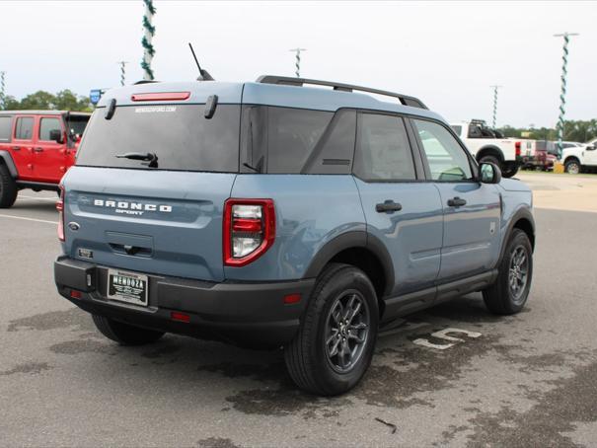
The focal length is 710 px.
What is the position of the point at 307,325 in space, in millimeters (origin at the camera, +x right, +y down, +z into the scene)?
(49, 564, 3975)

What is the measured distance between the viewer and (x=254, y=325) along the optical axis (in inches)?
149

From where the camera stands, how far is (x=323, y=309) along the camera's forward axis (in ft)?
13.1

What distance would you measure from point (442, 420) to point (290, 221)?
1355 mm

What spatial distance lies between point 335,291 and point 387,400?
0.72m

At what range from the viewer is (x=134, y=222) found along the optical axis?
4.02 m

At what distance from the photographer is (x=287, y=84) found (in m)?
4.21

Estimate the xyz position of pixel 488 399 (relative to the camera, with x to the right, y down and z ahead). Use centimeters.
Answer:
(112, 103, 421)

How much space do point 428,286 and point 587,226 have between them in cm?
969

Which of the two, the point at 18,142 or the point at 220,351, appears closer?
the point at 220,351

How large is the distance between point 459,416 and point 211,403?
1.39 meters

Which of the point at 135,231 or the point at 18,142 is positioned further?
the point at 18,142

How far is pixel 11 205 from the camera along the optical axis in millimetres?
14790

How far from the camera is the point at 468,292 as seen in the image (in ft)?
18.5

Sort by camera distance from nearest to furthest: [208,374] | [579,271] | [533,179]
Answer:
[208,374]
[579,271]
[533,179]

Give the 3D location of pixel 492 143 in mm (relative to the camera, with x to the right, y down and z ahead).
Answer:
(7519, -3111, 27647)

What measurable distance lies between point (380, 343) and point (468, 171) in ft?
5.00

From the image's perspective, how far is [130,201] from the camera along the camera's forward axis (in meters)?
4.05

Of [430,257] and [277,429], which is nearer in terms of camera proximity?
[277,429]

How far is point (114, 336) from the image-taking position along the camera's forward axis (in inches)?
198

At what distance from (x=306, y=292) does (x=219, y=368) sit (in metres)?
1.12

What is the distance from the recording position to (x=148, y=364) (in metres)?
4.75

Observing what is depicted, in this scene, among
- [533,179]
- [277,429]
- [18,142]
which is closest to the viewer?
[277,429]
